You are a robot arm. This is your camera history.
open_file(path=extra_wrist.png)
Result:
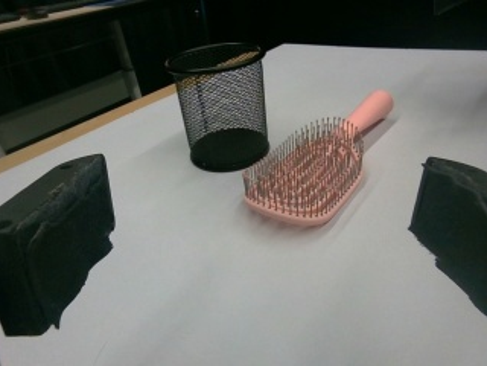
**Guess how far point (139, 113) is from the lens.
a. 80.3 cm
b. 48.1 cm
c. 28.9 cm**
b. 48.1 cm

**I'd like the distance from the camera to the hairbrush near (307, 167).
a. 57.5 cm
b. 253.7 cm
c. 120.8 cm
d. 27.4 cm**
d. 27.4 cm

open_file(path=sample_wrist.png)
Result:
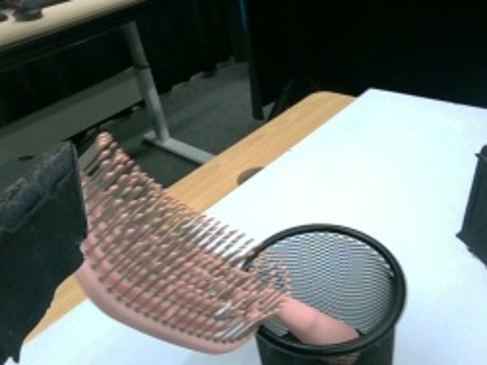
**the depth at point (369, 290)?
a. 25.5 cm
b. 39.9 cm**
a. 25.5 cm

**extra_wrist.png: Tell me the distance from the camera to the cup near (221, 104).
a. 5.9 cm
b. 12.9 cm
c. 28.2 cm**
c. 28.2 cm

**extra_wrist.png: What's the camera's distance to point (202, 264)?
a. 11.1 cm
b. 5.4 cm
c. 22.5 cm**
c. 22.5 cm

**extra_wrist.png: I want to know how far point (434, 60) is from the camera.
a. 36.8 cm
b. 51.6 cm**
b. 51.6 cm

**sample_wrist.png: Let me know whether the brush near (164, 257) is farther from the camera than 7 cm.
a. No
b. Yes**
b. Yes

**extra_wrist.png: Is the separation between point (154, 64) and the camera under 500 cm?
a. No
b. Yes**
b. Yes

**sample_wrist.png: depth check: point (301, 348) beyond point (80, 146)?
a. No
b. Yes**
a. No

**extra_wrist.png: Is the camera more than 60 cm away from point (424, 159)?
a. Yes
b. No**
b. No

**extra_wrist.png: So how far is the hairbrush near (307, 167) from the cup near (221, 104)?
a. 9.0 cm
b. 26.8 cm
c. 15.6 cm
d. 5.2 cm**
a. 9.0 cm

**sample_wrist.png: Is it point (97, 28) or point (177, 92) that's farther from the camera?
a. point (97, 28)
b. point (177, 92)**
b. point (177, 92)

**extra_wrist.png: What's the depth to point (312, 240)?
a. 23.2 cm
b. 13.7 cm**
a. 23.2 cm

